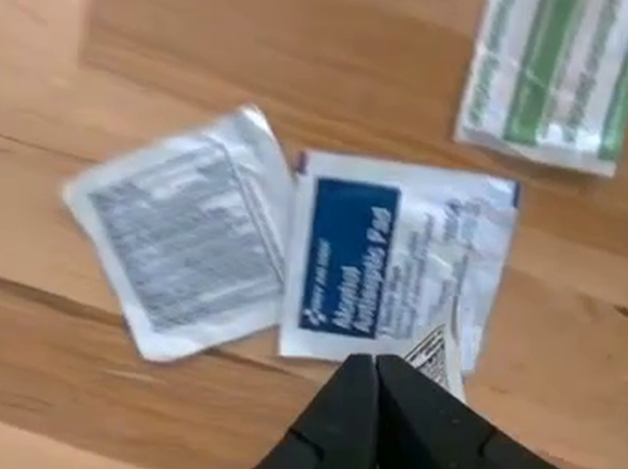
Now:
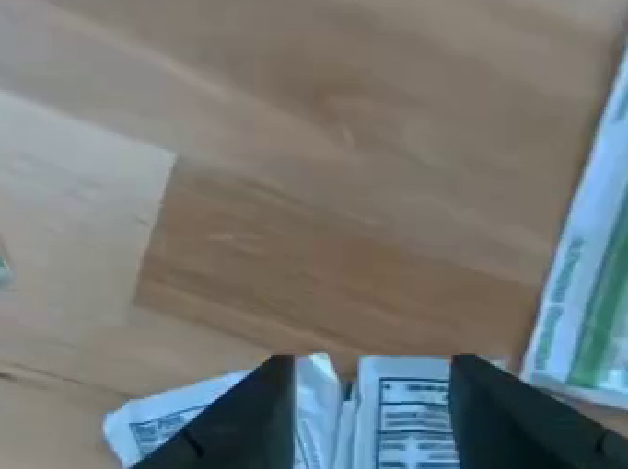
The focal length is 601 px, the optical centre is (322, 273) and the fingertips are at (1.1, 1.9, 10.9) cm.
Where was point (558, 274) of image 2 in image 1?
[493, 18]
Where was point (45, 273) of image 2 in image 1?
out of view
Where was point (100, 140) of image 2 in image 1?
out of view
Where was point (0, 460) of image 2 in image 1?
out of view
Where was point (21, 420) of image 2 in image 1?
out of view
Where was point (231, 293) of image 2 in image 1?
[166, 51]
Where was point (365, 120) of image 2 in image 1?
out of view
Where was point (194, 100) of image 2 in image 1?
out of view
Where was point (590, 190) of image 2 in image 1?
out of view
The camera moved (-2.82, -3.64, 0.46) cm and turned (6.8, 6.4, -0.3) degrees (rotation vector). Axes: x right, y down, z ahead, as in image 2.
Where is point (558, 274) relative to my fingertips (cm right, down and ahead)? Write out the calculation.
Same point in image 1: (493, 18)
Lens distortion: small
Corrected for the turn = (493, 18) rotated by (-6.8, -6.4, 0.3) degrees = (418, 104)
Parallax in y = 104 - 274 = -170 px
Pixels from centre = 104 - 273 = -169 px
Depth = (focal length · move down - pixels from centre · move ahead) / parallax = (601 · (-3.64) - (-169) · 0.46) / (-170) = (-2187.64 - (-77.74)) / (-170) = -2109.9 / (-170) = 12.4 cm
Right of the camera = (x - centre x) · depth / focal length = (558 - 322) · 12.4 / 601 = 4.9 cm
Down from the camera = (y - centre y) · depth / focal length = (274 - 273) · 12.4 / 601 = 0.0 cm
From the fingertips = (right, down, depth) - fingertips = (4.9, 0.0, 12.4) - (1.1, 1.9, 10.9) = (3.8, -1.9, 1.5) cm
Between the fingers? no
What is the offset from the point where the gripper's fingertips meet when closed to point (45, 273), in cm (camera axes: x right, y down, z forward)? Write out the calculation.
Same point in image 1: out of view, so can't triangulate
Depth by eye ≈ 11.9 cm
Right of the camera = (x - centre x) · depth / focal length = (45 - 322) · 11.9 / 601 = -5.5 cm
Down from the camera = (y - centre y) · depth / focal length = (273 - 273) · 11.9 / 601 = 0.0 cm
From the fingertips = (right, down, depth) - fingertips = (-5.5, 0.0, 11.9) - (1.1, 1.9, 10.9) = (-6.6, -1.9, 1.0) cm
Between the fingers? no
